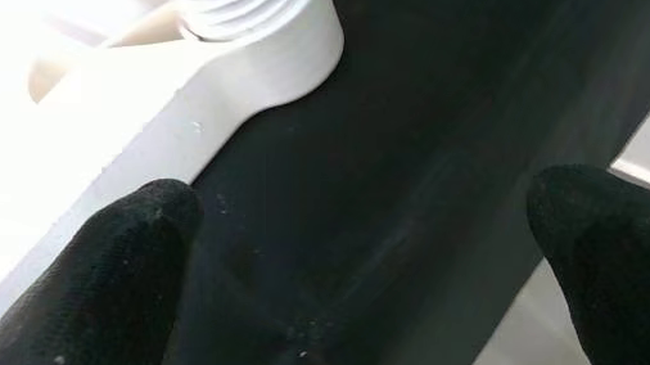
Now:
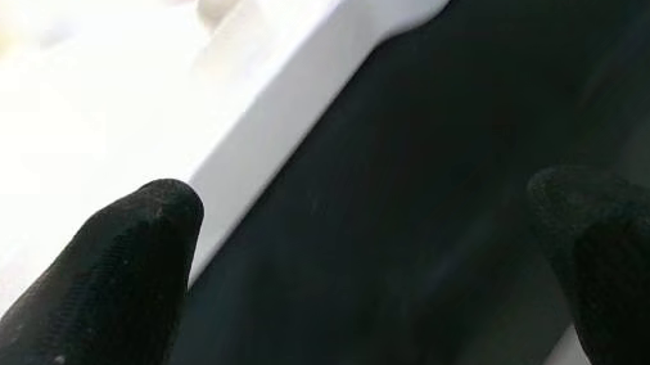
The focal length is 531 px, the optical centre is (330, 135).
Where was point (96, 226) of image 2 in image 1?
on the gripper
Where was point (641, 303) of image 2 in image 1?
on the gripper
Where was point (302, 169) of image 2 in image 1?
hidden
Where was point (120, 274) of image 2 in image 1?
on the gripper
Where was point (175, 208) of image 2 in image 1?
on the gripper
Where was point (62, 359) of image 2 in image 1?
on the gripper
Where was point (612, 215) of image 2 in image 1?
on the gripper
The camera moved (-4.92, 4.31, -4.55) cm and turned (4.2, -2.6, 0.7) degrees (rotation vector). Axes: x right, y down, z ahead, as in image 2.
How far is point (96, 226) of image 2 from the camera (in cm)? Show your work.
In image 1: it moves with the camera, so can't triangulate
Depth by eye ~ 7.5 cm
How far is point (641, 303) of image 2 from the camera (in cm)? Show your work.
In image 1: it moves with the camera, so can't triangulate
Depth by eye ~ 7.1 cm
